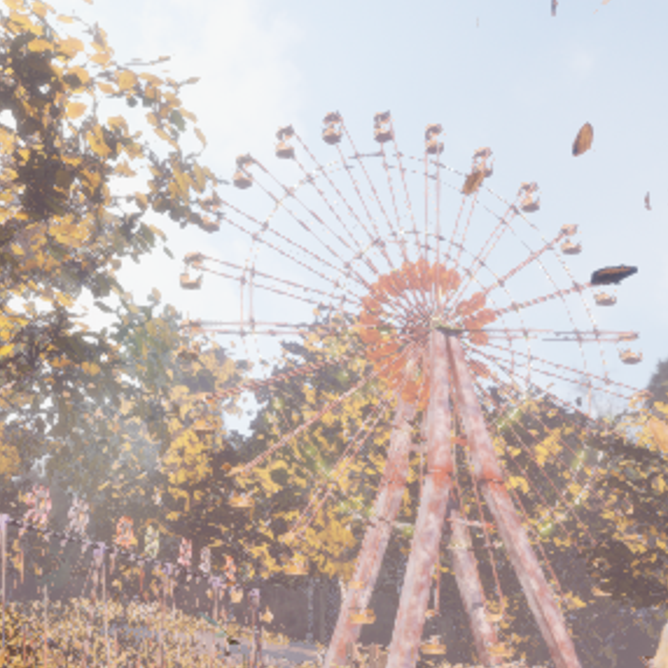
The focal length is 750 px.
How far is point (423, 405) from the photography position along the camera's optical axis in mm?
64395

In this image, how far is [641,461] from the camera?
53.3m

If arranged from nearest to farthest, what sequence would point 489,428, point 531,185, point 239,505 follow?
1. point 239,505
2. point 489,428
3. point 531,185

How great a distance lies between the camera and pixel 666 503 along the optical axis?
55.0m

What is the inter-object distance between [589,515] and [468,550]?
27812mm

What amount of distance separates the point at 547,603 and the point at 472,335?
21.2 m

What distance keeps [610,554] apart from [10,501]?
51.2m

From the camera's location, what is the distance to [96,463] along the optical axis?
2009 inches

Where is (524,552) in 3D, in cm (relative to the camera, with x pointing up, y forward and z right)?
(-1451, 5837, 1220)

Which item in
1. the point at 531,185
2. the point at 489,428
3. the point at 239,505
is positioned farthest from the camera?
the point at 531,185

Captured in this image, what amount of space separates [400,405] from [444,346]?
607 cm

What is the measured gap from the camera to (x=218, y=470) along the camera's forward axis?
65.3m

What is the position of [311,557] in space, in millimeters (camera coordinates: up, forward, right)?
(-16991, 62351, -2478)

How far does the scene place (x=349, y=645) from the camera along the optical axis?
5581cm

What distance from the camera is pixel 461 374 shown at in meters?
62.7

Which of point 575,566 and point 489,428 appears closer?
point 489,428

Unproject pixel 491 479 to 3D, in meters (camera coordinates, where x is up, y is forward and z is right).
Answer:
(-9.96, 59.50, 10.47)

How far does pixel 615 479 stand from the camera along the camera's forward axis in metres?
56.3

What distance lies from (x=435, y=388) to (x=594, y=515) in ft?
107

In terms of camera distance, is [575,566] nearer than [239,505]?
No

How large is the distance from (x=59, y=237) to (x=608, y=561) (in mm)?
37513

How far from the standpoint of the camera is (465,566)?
63.8 m
